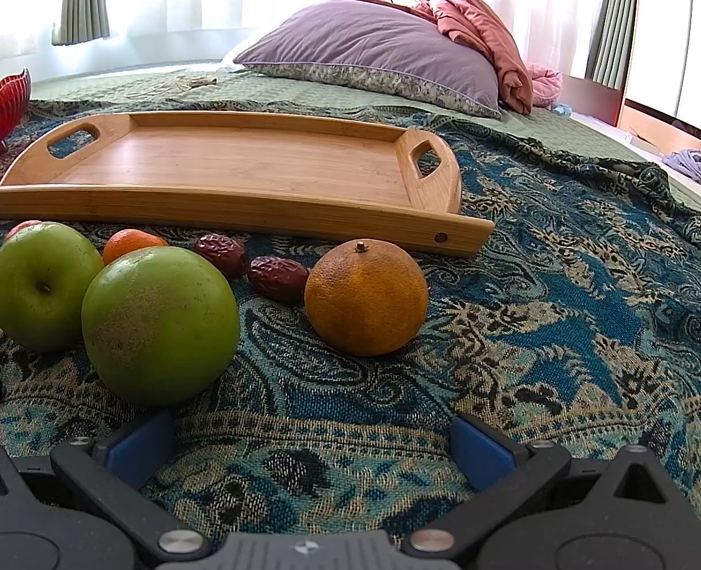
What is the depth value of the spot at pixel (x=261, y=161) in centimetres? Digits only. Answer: 35.1
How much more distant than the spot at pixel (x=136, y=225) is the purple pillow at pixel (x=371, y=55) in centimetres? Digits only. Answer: 64.9
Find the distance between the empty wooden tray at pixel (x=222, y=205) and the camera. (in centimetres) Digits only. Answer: 24.4
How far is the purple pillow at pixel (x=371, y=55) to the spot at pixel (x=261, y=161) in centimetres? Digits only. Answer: 71.0
